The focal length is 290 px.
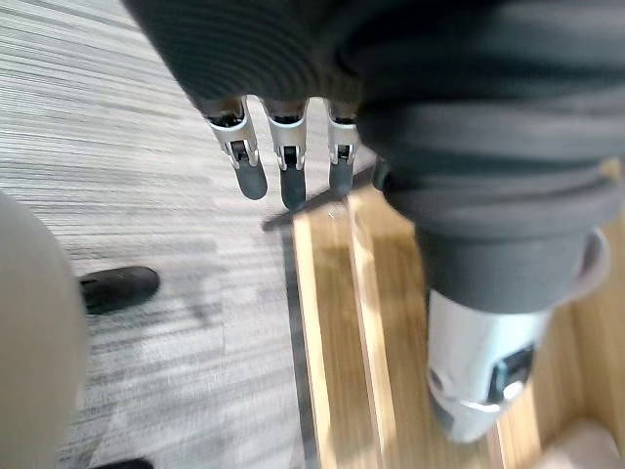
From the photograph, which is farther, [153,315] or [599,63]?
[153,315]

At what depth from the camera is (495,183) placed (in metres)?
0.05

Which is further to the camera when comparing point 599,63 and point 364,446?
point 364,446

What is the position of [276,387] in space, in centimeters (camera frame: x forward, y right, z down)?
(61.6, -9.2, 30.2)

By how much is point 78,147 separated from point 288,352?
542 millimetres

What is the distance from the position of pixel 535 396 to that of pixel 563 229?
1.155ft

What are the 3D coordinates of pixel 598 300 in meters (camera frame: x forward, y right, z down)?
(0.374, 0.350, 0.074)

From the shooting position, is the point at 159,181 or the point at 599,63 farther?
the point at 159,181

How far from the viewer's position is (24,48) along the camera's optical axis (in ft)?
1.58

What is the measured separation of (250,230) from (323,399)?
0.36m

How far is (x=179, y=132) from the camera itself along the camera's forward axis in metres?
0.58

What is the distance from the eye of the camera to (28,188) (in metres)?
0.46

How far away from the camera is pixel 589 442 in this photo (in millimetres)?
311

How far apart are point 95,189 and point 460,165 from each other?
24.09 inches

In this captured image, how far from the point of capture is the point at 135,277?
0.48 m

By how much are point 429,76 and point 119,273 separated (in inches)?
21.82

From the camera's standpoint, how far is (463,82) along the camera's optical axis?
4.4cm

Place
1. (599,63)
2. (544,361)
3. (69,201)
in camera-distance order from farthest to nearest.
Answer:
(69,201) > (544,361) > (599,63)

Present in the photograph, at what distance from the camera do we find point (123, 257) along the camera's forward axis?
1.658 feet

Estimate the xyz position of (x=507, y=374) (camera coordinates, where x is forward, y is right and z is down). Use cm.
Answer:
(6.6, 4.2, 3.0)

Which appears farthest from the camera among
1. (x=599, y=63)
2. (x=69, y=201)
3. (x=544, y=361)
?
(x=69, y=201)

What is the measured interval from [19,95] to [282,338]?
623mm

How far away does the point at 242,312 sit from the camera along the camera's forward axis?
0.60 meters
